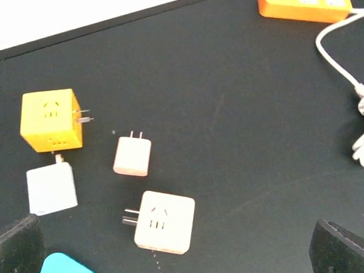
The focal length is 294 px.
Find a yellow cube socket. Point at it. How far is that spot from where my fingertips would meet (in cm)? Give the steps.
Where the fingertips would meet: pixel (178, 236), depth ≈ 9.6 cm
Yellow cube socket: pixel (50, 120), depth ≈ 34.7 cm
Forward = object depth - fingertip depth = 34.7 - 9.6 = 25.1 cm
Right of the fingertips ≈ -15.0 cm
Down from the fingertips ≈ -5.1 cm
Straight-line distance = sqrt(forward^2 + right^2 + down^2) = sqrt(25.1^2 + (-15.0)^2 + (-5.1)^2) = 29.7 cm
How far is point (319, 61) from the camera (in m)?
0.494
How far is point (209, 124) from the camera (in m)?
0.427
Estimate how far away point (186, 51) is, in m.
0.484
